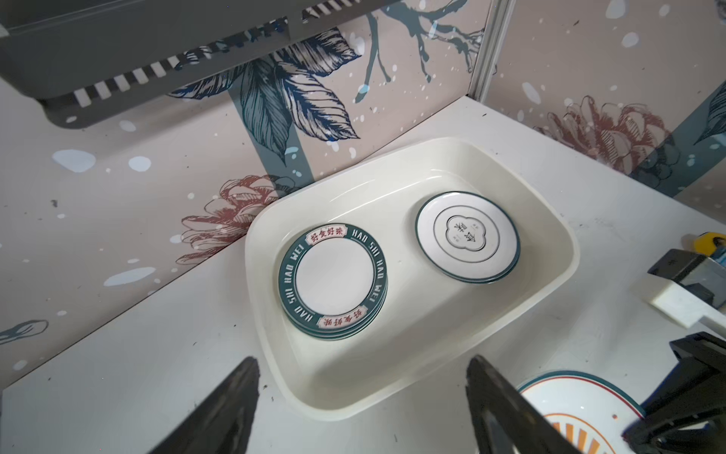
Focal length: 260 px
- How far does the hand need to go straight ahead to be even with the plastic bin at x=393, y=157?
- It's 44.1 cm.
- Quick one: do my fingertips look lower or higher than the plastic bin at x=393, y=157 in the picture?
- The fingertips are lower in the picture.
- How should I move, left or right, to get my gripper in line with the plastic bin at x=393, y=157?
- Right, I think.
